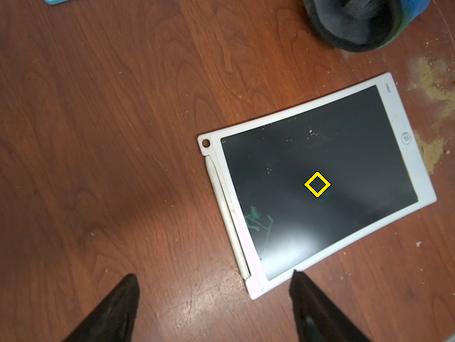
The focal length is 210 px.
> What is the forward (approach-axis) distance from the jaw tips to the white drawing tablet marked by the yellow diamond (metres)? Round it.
0.13
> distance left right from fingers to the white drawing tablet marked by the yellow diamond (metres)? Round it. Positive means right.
0.11
